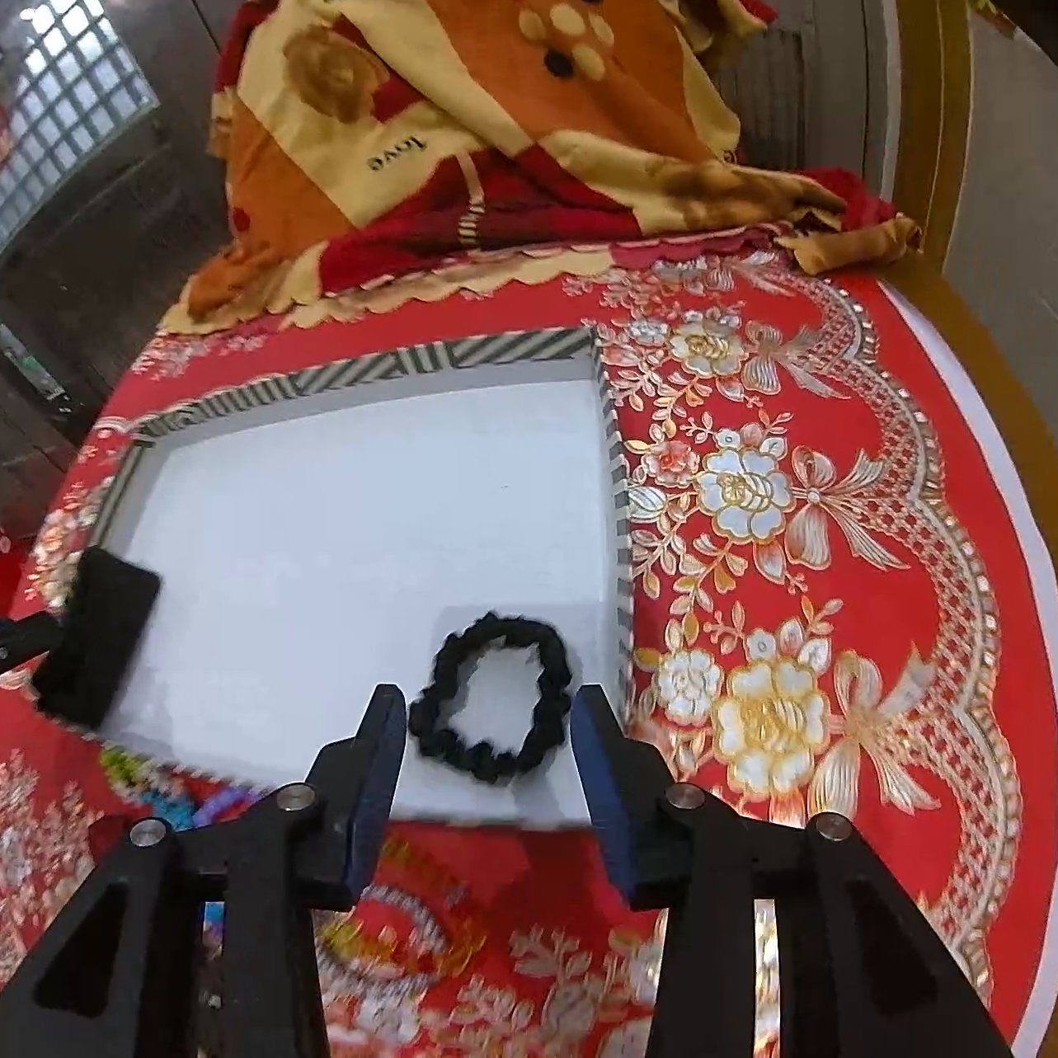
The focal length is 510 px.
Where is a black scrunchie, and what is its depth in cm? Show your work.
Position in the image: (440, 743)
Edges: (465, 771), (533, 620)
Span in the image = √((533 - 465)² + (771 - 620)²) = 166 px
Physical span ≈ 6.2 cm
Depth = focal length · physical span / span in the image = 510 · 6.2 / 166 = 19.0 cm
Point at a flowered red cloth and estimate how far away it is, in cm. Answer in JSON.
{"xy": [839, 635], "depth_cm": 17.3}
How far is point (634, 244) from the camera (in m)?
0.326
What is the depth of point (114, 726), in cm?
23.7
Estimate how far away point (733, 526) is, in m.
0.208
